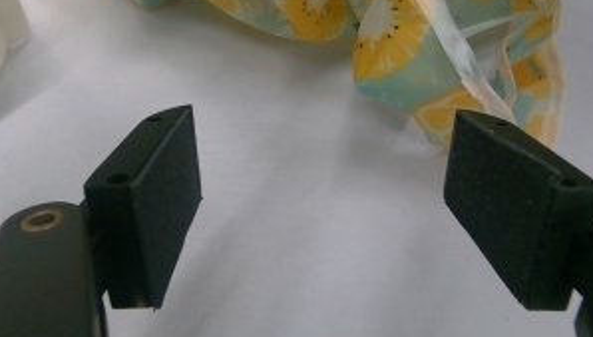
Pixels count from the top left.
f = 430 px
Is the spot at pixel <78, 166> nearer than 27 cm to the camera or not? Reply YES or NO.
YES
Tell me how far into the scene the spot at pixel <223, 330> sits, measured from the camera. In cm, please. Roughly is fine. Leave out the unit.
14
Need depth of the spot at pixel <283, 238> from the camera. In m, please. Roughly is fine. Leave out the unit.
0.15
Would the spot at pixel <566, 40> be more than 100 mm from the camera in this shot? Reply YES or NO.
YES
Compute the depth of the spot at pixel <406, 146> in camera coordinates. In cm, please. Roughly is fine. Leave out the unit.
19
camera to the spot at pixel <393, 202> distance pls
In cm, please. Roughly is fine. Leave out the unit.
17
